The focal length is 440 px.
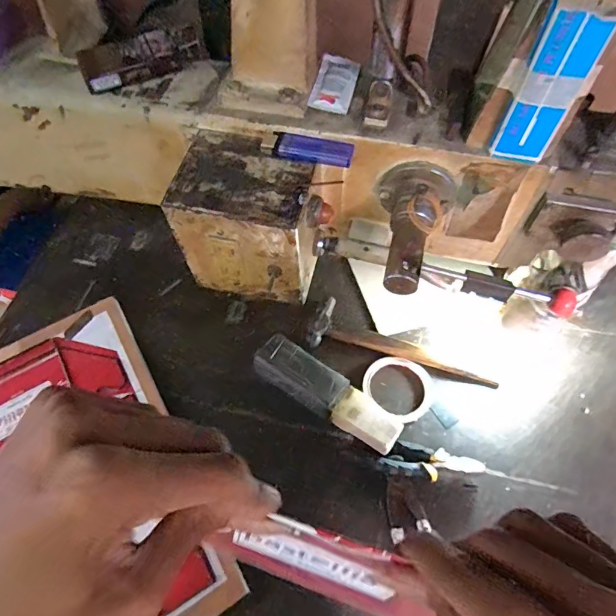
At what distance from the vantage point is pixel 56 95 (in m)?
0.434

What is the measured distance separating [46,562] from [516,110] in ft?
1.245

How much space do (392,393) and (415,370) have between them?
4.7cm

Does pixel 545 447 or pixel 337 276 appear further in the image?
pixel 337 276

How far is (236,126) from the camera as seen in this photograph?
0.404m

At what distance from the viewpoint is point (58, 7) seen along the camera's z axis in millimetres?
419

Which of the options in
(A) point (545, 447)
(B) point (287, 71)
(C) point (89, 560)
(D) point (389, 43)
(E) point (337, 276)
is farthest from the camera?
(E) point (337, 276)

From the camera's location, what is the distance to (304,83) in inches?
15.40

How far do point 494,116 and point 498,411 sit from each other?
397mm

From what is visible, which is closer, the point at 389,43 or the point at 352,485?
the point at 389,43

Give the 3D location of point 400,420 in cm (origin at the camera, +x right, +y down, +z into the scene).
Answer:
(12.2, 14.8, 58.6)

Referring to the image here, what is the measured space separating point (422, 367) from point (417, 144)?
0.329 m

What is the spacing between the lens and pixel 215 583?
49.2 centimetres

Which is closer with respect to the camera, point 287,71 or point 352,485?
point 287,71

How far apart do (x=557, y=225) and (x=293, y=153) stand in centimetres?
24.9

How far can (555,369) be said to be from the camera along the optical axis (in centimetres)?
62.3

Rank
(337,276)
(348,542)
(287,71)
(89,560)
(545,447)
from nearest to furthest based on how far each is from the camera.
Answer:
(89,560) < (348,542) < (287,71) < (545,447) < (337,276)

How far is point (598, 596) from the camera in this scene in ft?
0.436

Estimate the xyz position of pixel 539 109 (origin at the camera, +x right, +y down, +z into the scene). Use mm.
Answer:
(169, -145, 324)

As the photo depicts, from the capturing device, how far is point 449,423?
0.590 metres

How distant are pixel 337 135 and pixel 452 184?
11.4cm

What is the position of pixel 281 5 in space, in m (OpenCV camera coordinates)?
(-0.020, -0.231, 0.339)

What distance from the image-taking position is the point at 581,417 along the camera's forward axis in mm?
590
